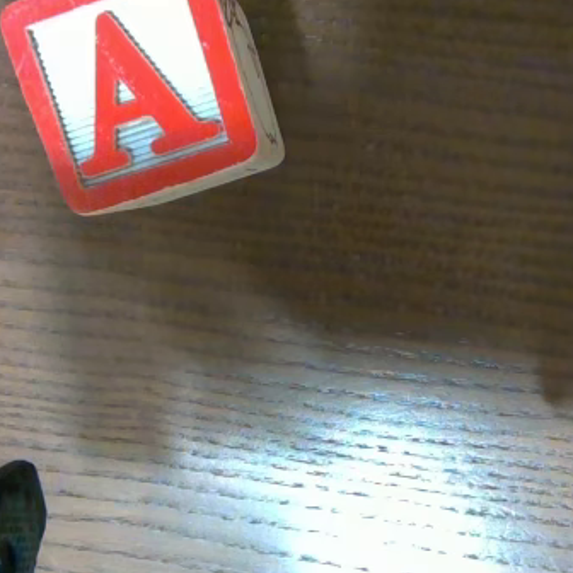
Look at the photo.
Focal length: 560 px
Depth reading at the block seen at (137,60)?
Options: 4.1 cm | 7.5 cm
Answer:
7.5 cm
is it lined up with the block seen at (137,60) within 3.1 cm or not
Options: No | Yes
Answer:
No
